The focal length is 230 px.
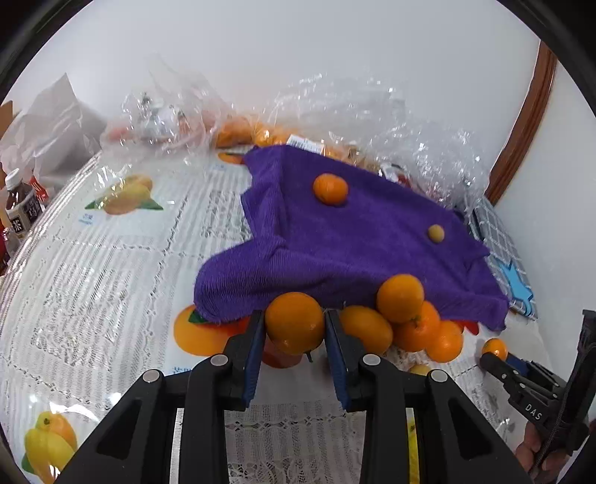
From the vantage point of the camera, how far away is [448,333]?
6.03 inches

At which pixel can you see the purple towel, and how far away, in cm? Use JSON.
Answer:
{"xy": [357, 238], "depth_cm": 23.8}

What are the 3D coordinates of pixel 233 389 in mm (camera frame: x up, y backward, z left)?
(-45, -68, 21)

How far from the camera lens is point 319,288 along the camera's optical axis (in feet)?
0.506

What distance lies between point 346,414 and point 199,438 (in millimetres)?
108

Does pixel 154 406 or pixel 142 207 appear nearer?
pixel 154 406

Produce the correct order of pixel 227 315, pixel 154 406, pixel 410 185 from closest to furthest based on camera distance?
pixel 154 406, pixel 227 315, pixel 410 185

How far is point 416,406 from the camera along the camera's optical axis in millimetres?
62

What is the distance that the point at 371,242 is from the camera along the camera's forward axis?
24.1 cm

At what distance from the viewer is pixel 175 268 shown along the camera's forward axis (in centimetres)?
15.2

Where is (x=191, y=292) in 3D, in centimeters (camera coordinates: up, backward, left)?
(-2.4, -14.3, 6.9)

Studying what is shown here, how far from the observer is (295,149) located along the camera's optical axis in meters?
0.281

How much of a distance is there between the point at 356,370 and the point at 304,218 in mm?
178

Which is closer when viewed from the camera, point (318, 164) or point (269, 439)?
point (269, 439)

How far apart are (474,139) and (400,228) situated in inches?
9.82

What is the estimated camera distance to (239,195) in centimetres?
23.5

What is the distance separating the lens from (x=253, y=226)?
0.613 ft

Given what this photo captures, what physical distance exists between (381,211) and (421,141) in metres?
0.215
